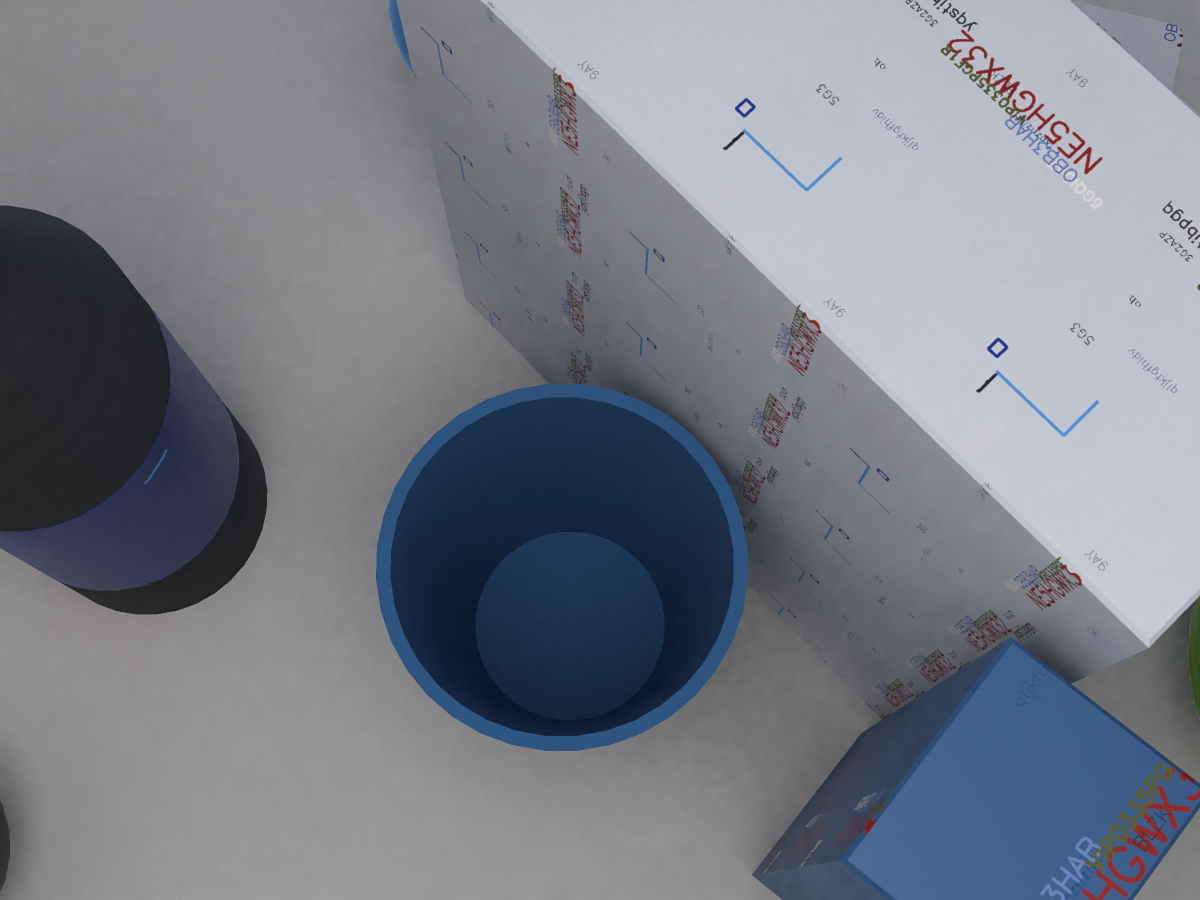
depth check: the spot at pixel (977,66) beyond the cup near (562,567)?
no

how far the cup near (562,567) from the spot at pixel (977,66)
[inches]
approx. 8.8 inches

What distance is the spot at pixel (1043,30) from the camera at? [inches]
approx. 11.8 inches

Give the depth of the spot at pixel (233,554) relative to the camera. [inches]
approx. 18.9 inches

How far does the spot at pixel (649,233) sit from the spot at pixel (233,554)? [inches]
approx. 7.8 inches

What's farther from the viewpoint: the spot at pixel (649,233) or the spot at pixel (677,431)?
the spot at pixel (677,431)

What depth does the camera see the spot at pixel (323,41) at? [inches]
approx. 20.8 inches

